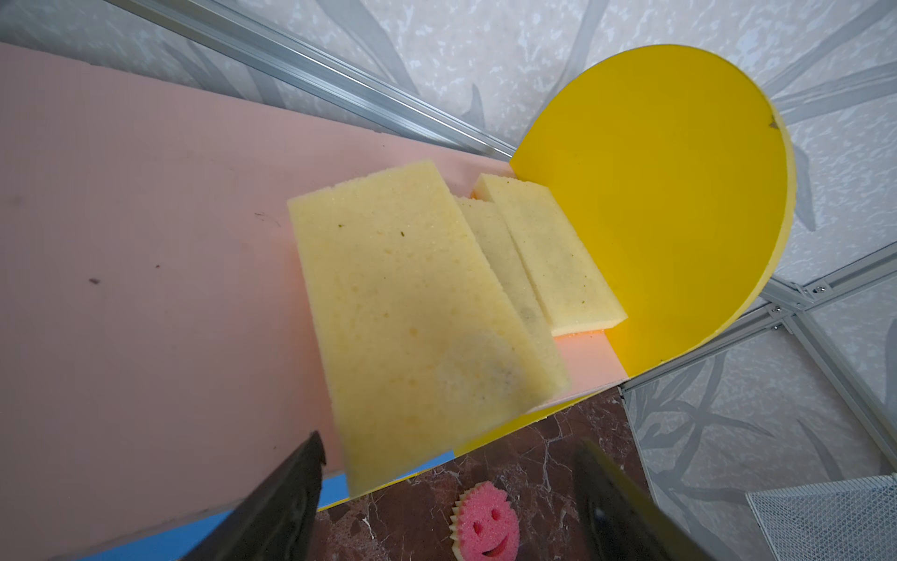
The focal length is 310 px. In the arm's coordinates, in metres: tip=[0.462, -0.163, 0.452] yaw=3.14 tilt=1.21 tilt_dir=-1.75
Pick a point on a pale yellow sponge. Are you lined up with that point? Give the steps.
Pale yellow sponge: pixel (580, 305)
Where the gripper would land, going straight down: (435, 466)
Error right in the image ≈ 0.096 m
Error up in the image ≈ 0.089 m
Image right, in the arm's axes = (cos(yaw), sin(yaw)) = (cos(3.14), sin(3.14)) = (-1.000, 0.002)
Image up, in the arm's axes = (-sin(yaw), cos(yaw)) = (-0.002, -1.000)
Move = error right × image right + error up × image up = 0.096 × (-1.000, 0.002) + 0.089 × (-0.002, -1.000) = (-0.096, -0.089) m
New position = tip + move = (0.462, -0.163) + (-0.096, -0.089) = (0.366, -0.252) m
Distance to move = √((-0.096)² + (-0.089)²) = 0.131 m
Lined up (within 0.02 m)? 0.131 ≥ 0.02, so no
